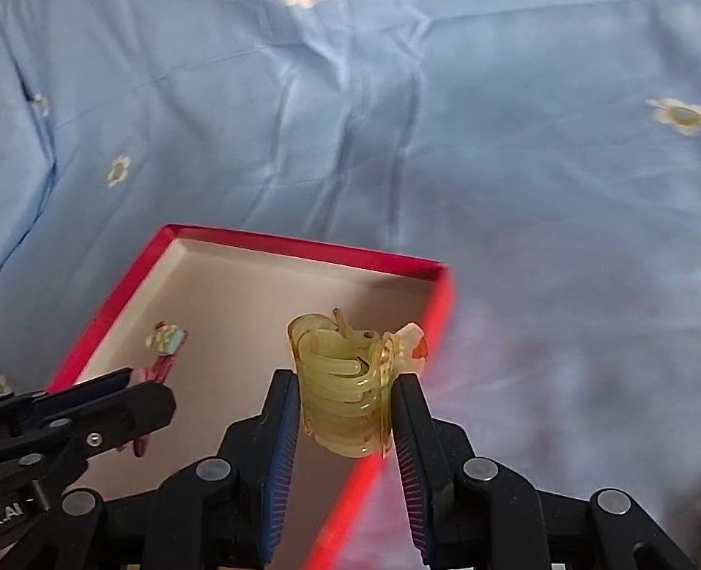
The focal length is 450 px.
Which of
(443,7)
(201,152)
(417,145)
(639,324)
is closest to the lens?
(639,324)

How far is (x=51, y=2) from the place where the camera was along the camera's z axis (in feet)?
1.496

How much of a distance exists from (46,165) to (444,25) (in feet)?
2.129

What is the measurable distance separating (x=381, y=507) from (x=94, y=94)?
24.69 inches

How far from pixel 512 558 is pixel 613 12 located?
366 mm

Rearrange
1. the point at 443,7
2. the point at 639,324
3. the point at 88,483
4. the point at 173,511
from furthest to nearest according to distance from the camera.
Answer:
the point at 443,7
the point at 88,483
the point at 639,324
the point at 173,511

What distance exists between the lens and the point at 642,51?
0.810 ft

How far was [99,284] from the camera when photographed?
382mm

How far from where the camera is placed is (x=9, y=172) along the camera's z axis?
56.5 centimetres

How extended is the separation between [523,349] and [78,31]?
65.6 cm

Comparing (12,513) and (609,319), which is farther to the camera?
(609,319)

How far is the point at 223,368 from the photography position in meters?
0.246

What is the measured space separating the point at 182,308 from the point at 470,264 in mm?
187

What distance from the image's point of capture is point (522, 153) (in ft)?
0.833

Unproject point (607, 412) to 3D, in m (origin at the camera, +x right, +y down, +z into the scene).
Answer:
(0.105, 0.053, 0.158)

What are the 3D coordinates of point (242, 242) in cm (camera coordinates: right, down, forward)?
(-6.8, -2.7, 27.7)

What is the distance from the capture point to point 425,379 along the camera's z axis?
0.206 meters

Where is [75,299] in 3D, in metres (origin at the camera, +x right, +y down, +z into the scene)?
(-0.273, 0.017, 0.388)

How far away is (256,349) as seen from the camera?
0.811 ft

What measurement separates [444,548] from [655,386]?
5.60 inches

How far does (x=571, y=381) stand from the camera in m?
0.174

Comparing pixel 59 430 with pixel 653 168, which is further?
pixel 653 168

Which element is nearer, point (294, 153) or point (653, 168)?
point (653, 168)
